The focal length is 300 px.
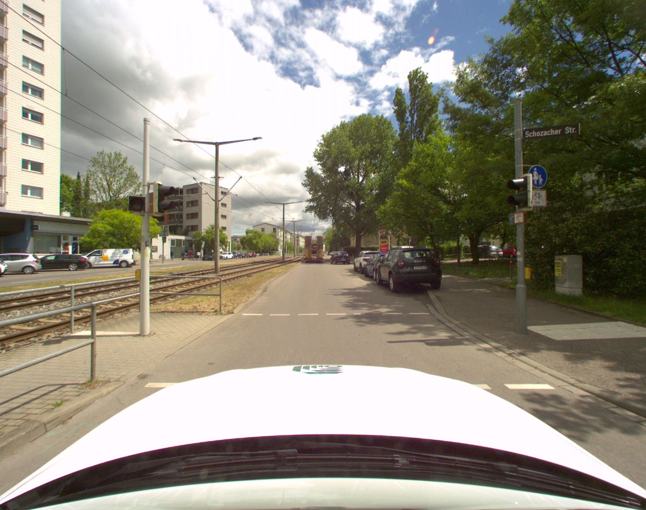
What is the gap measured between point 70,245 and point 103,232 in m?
7.75

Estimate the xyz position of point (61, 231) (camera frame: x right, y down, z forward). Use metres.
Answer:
(-28.48, -2.50, 32.10)

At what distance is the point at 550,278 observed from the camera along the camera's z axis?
30.4 feet

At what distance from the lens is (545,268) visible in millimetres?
9076

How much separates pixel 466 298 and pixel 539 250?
2453 mm

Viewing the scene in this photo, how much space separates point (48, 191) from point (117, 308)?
36.5 m

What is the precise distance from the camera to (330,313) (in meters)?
7.67

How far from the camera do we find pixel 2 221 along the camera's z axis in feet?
90.4

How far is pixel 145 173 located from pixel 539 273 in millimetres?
10376

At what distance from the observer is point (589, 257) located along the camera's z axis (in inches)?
352

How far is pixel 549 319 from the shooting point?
20.9ft

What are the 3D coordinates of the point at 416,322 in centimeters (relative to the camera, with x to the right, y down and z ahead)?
(202, 144, 669)

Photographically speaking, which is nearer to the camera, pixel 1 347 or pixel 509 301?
pixel 1 347

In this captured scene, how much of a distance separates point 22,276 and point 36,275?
78cm

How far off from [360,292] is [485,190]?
544 cm

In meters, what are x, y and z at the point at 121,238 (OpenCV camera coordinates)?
(-22.01, -1.74, 32.48)

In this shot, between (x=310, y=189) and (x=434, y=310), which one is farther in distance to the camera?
(x=310, y=189)

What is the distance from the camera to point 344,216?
41.9m

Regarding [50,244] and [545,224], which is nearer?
[545,224]

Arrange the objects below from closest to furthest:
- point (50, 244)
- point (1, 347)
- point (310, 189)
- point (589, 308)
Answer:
point (1, 347) → point (589, 308) → point (50, 244) → point (310, 189)

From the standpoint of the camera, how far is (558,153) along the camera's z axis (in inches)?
272

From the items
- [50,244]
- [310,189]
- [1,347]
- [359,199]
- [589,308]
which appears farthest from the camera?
[359,199]

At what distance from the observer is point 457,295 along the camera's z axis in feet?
31.5
